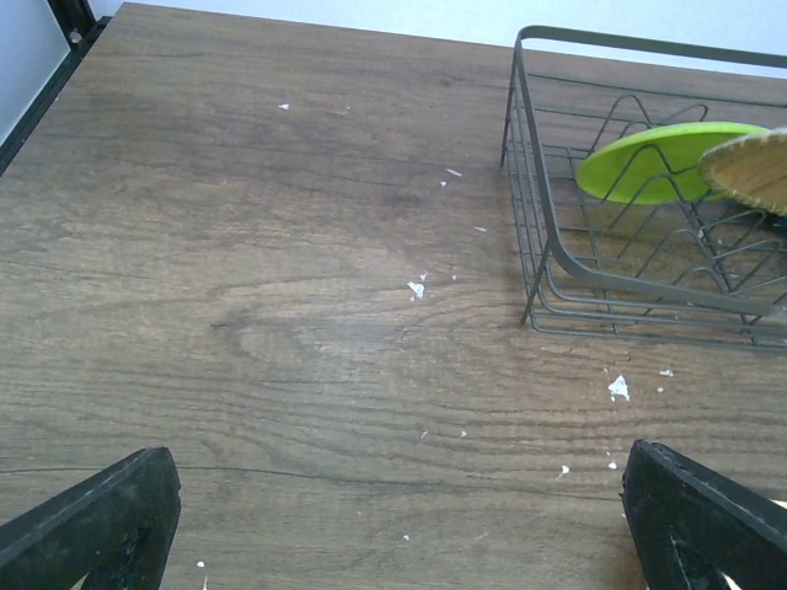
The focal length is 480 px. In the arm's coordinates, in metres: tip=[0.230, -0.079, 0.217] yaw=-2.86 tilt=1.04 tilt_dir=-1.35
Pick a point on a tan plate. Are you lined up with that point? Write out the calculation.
Tan plate: pixel (747, 166)
Going straight down, the gripper lands at: (365, 574)
Error right in the picture: about 0.230 m
Error up in the picture: about 0.213 m
Picture right, in the arm's axes = (cos(yaw), sin(yaw)) = (cos(-2.86), sin(-2.86)) = (-0.961, -0.278)
Picture up, in the arm's axes = (-sin(yaw), cos(yaw)) = (0.278, -0.961)
Move = error right * picture right + error up * picture up = 0.230 * (-0.961, -0.278) + 0.213 * (0.278, -0.961) = (-0.162, -0.269) m
New position = tip + move = (0.230, -0.079) + (-0.162, -0.269) = (0.068, -0.348) m
Length of the move = sqrt((-0.162)^2 + (-0.269)^2) = 0.314 m
Lined up (within 0.02 m)? 0.314 >= 0.02, so no
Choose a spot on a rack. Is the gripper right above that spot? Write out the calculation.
Rack: pixel (690, 269)
Going straight down, the gripper lands at: (365, 574)
Error right in the picture: about 0.269 m
Error up in the picture: about 0.223 m
Picture right, in the arm's axes = (cos(yaw), sin(yaw)) = (cos(-2.86), sin(-2.86)) = (-0.961, -0.278)
Picture up, in the arm's axes = (-sin(yaw), cos(yaw)) = (0.278, -0.961)
Move = error right * picture right + error up * picture up = 0.269 * (-0.961, -0.278) + 0.223 * (0.278, -0.961) = (-0.197, -0.289) m
New position = tip + move = (0.230, -0.079) + (-0.197, -0.289) = (0.033, -0.368) m
Length of the move = sqrt((-0.197)^2 + (-0.289)^2) = 0.350 m
Lined up (within 0.02 m)? 0.350 >= 0.02, so no
